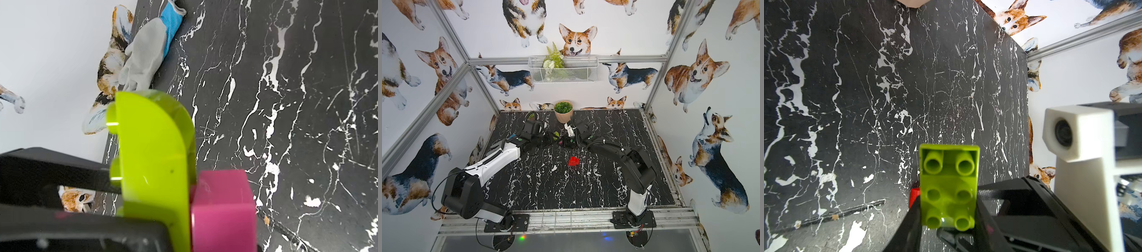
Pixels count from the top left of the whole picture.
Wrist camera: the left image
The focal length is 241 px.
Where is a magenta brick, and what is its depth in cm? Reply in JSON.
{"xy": [222, 236], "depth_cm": 7.5}
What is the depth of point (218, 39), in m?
0.325
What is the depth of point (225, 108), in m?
0.301
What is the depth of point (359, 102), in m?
0.196
